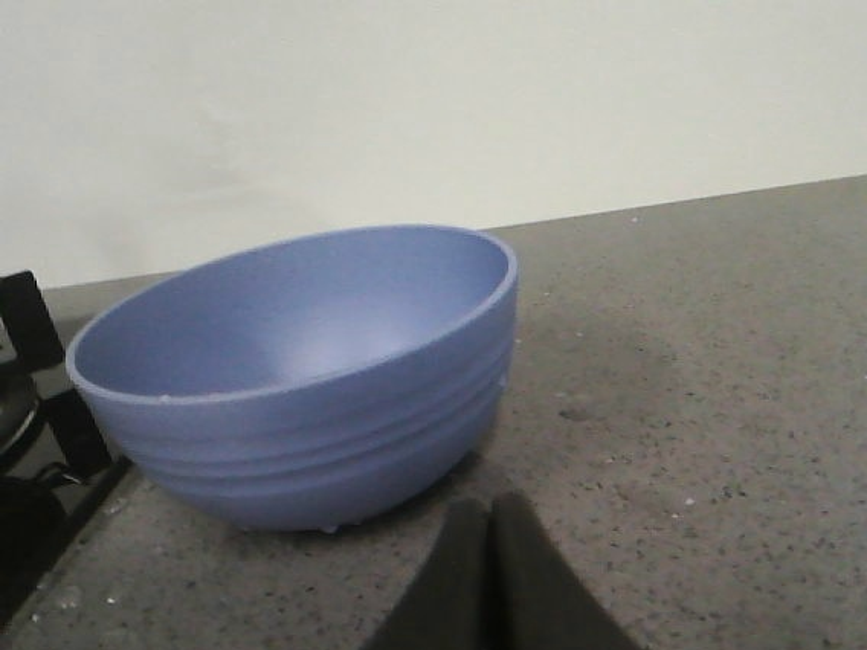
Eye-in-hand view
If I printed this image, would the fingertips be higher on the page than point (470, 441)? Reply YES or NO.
NO
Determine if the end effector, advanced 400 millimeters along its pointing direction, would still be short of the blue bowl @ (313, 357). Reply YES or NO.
NO
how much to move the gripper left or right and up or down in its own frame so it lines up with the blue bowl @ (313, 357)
left 77 millimeters; down 48 millimeters
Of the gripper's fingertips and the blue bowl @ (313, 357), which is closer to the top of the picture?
the blue bowl @ (313, 357)
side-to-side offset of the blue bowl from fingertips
left 77 millimeters
